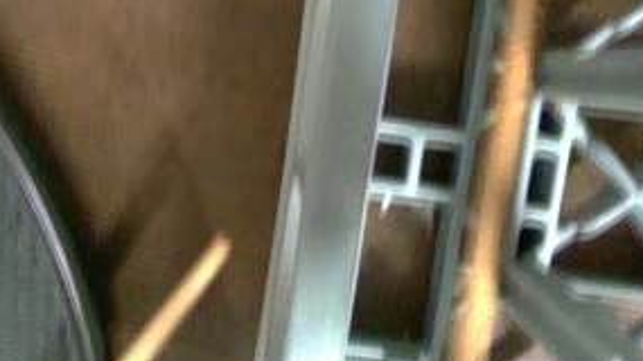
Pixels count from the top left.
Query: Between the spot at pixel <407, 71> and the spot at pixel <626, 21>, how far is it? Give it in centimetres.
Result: 5.8 centimetres.
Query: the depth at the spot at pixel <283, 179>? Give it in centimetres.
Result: 21.2 centimetres.
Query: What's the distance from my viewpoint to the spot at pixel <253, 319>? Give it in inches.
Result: 8.6 inches.
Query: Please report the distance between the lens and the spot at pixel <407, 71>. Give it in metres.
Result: 0.195 metres.
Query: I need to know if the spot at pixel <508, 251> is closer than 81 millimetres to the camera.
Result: No.
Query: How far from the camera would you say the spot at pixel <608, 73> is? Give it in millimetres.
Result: 139 millimetres.
